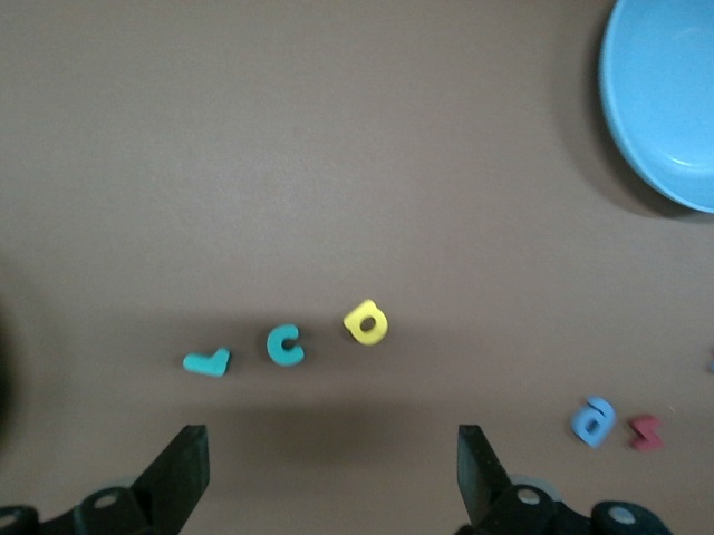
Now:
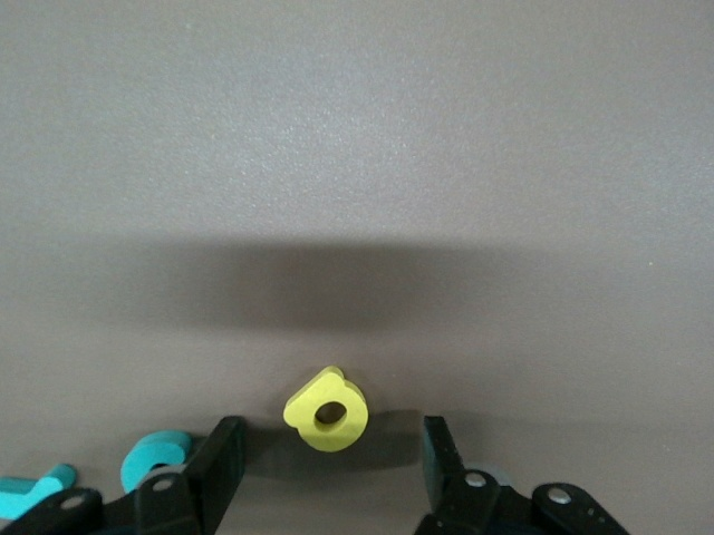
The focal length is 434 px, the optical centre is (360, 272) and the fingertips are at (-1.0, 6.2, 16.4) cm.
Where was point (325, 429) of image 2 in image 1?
[365, 332]
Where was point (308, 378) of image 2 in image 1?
[357, 304]
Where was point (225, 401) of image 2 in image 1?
[310, 315]
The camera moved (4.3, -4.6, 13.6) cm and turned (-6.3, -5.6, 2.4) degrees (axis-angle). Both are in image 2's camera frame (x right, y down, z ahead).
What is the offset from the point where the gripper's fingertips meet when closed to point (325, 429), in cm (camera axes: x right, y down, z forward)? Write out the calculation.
Same point in image 1: (365, 332)
Lens distortion: small
Corrected for the turn = (365, 332) rotated by (6.3, 5.6, -2.4) degrees = (409, 283)
Shift in y = 283 - 429 = -146 px
Pixels from centre = 283 - 272 = 11 px
Depth = (focal length * move down - pixels from centre * move ahead) / shift = (434 * (-4.6) - 11 * 13.6) / (-146) = (-1996.4 - 149.6) / (-146) = -2146 / (-146) = 14.7 cm
Right of the camera = (x - centre x) * depth / focal length = (325 - 360) * 14.7 / 434 = -1.2 cm
Down from the camera = (y - centre y) * depth / focal length = (429 - 272) * 14.7 / 434 = 5.3 cm
From the fingertips = (right, down, depth) - fingertips = (-1.2, 5.3, 14.7) - (-1.0, 6.2, 16.4) = (-0.2, -0.9, -1.7) cm
Would closing now pinch that exact spot? maybe
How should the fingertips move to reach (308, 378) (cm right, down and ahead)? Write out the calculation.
Same point in image 1: (357, 304)
Lens distortion: small
Corrected for the turn = (357, 304) rotated by (6.3, 5.6, -2.4) degrees = (400, 255)
Shift in y = 255 - 378 = -123 px
Pixels from centre = 255 - 272 = -17 px
Depth = (focal length * move down - pixels from centre * move ahead) / shift = (434 * (-4.6) - (-17) * 13.6) / (-123) = (-1996.4 - (-231.2)) / (-123) = -1765.2 / (-123) = 14.4 cm
Right of the camera = (x - centre x) * depth / focal length = (308 - 360) * 14.4 / 434 = -1.7 cm
Down from the camera = (y - centre y) * depth / focal length = (378 - 272) * 14.4 / 434 = 3.5 cm
From the fingertips = (right, down, depth) - fingertips = (-1.7, 3.5, 14.4) - (-1.0, 6.2, 16.4) = (-0.7, -2.7, -2.0) cm
Would closing now pinch that exact spot? no
